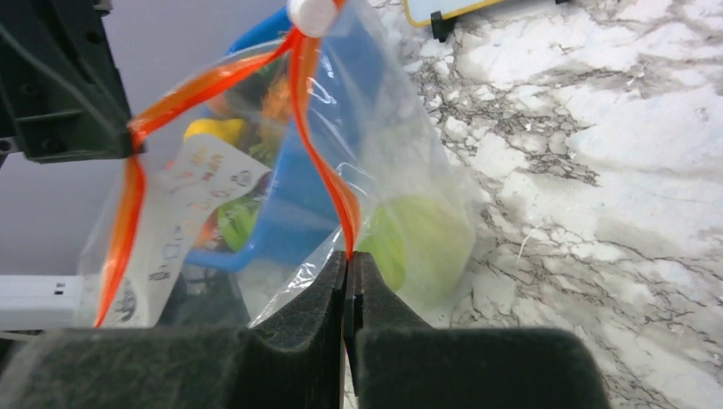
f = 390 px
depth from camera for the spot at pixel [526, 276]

31.1 centimetres

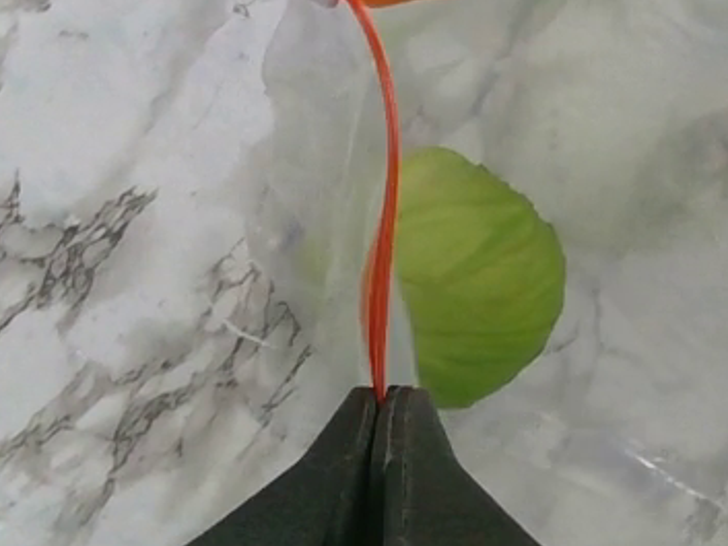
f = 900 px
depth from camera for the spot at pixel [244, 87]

43.2 centimetres

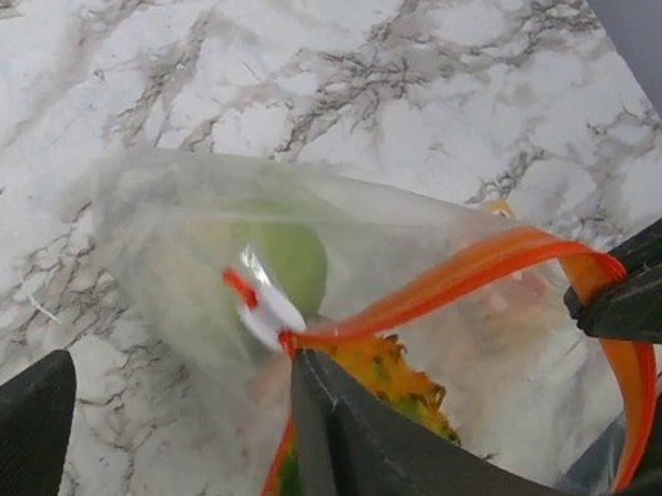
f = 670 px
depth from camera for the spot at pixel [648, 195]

64.5 centimetres

